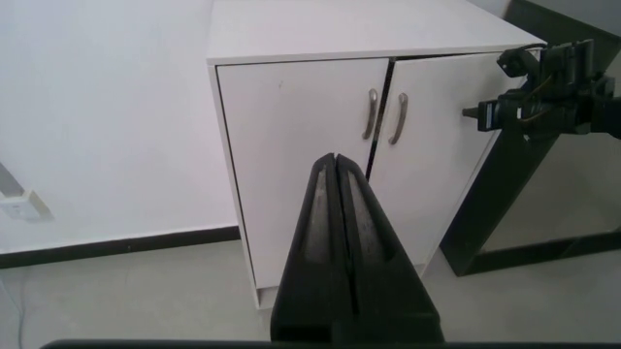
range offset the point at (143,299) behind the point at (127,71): 12.2 in
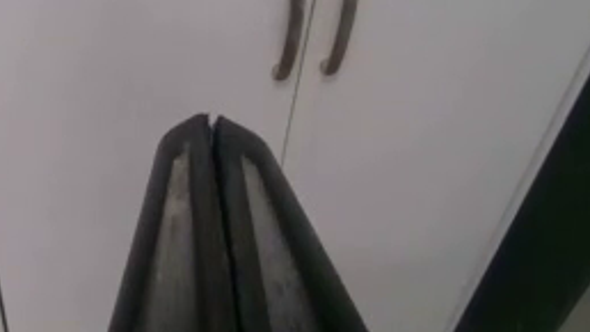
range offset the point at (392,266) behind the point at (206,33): 11.6 in
